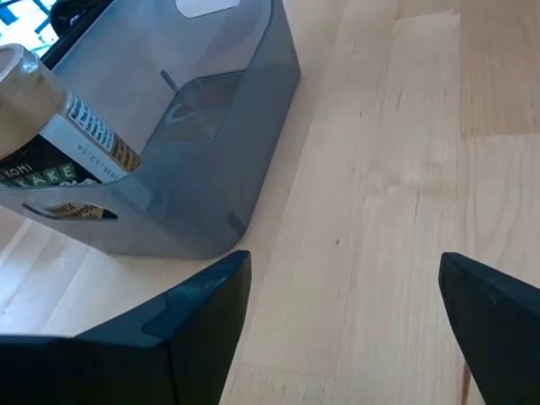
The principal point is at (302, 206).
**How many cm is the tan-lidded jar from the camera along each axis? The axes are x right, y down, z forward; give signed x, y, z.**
(-12.5, -3.4, 16.1)

